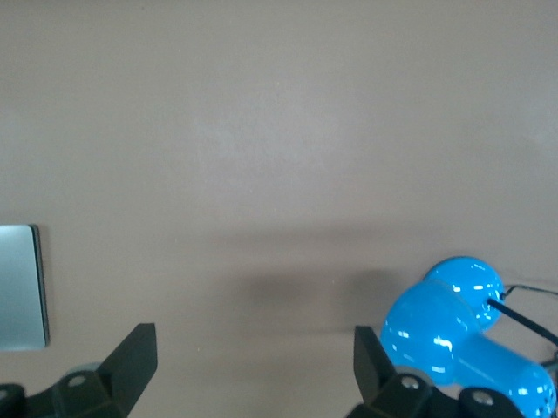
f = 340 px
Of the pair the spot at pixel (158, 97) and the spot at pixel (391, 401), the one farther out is the spot at pixel (158, 97).
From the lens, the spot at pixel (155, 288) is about 56 centimetres away.
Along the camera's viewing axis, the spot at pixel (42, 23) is 52 centimetres out.
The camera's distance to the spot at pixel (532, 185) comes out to 55 centimetres.
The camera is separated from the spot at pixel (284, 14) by 52 centimetres.
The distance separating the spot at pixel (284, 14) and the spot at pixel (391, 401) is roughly 56 centimetres.
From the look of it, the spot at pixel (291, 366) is 58 centimetres from the camera.
